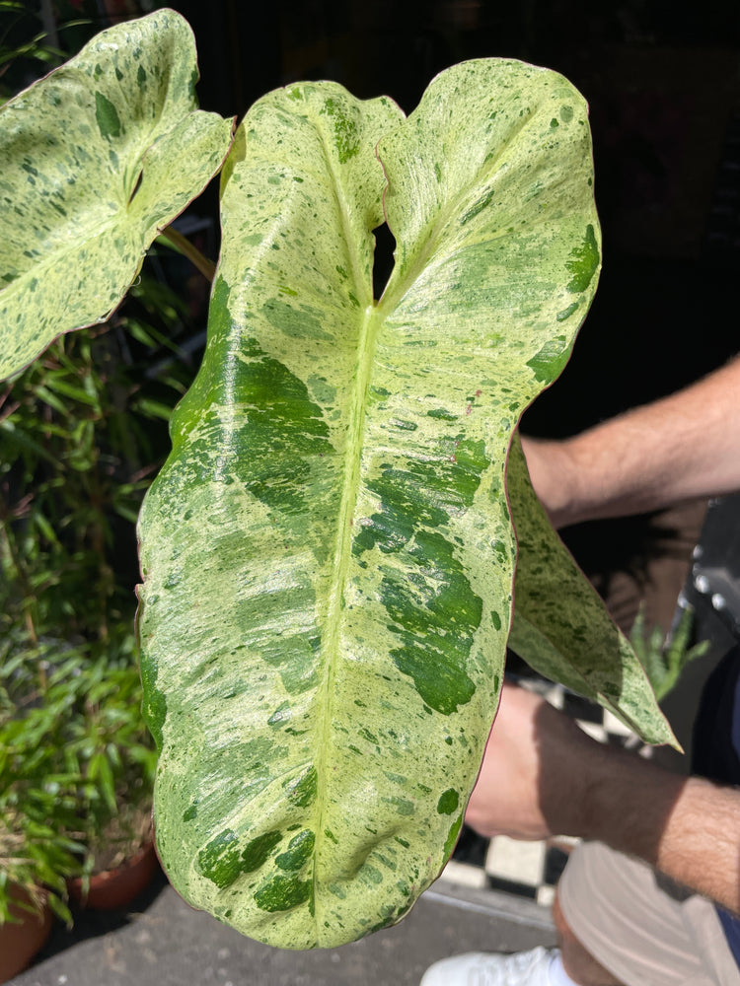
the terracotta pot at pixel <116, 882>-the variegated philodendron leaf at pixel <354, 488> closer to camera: the variegated philodendron leaf
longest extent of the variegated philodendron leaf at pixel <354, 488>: 34.0 cm
